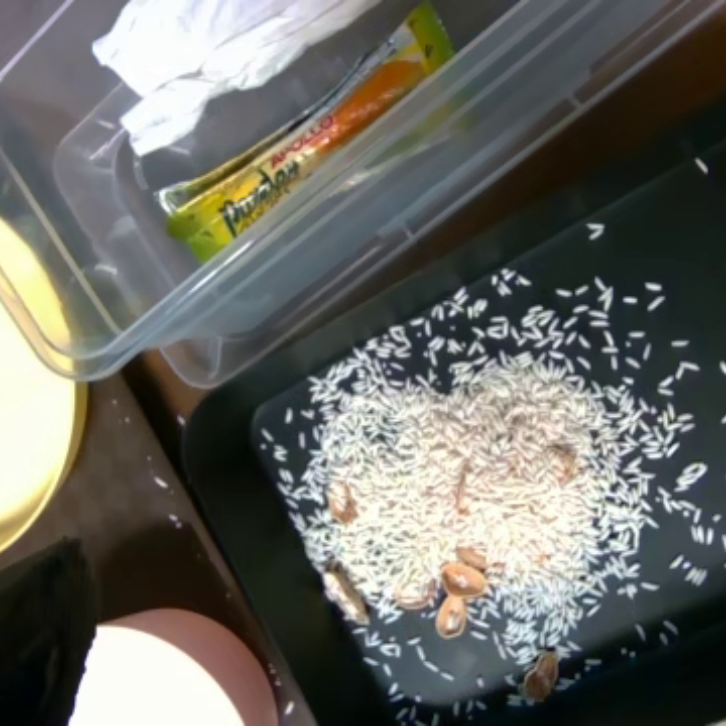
[request] I'm aiming for the white napkin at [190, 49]: left or right from here?
[reply] Left
[request] How far must you still advance to be level with the white napkin?
[reply] ~8.5 in
[request] In the gripper's frame, where vertically is the white napkin compared with the gripper's line of pointing?
[reply] Up: 3.0 in
